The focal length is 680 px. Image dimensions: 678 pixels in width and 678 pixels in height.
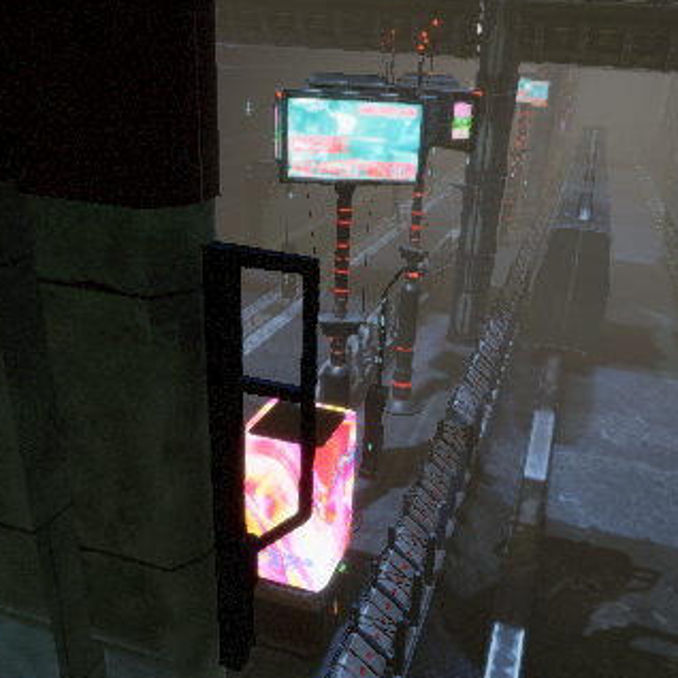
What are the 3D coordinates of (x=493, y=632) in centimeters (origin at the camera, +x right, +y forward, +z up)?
(312, 1325, -588)

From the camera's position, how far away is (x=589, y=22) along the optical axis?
68.6 ft

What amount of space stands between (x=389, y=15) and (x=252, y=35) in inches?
196

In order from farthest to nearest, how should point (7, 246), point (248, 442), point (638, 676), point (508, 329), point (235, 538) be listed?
point (508, 329)
point (248, 442)
point (638, 676)
point (235, 538)
point (7, 246)

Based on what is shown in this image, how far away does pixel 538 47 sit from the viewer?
70.6ft

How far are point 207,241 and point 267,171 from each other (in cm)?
3092

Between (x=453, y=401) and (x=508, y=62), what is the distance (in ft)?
37.4

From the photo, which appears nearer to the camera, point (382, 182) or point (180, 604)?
point (180, 604)

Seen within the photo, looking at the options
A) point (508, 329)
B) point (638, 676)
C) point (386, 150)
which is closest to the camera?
point (386, 150)

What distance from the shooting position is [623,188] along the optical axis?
233ft

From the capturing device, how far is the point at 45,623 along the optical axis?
5.56 metres

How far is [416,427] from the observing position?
20109 mm

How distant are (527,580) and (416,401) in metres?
7.65

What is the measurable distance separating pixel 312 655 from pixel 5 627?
7419mm

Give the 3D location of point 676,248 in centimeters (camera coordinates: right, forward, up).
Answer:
(1875, 3694, 498)

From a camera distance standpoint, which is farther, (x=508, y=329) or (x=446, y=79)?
(x=508, y=329)

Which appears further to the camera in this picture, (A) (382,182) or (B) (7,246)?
(A) (382,182)

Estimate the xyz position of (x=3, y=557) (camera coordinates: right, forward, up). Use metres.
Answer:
(-2.57, 5.35, -1.69)

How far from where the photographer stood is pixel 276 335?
26.4 meters

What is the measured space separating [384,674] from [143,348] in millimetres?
9657

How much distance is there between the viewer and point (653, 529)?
17.6m

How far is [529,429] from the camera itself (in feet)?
72.5

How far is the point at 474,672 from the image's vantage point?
13.1 m
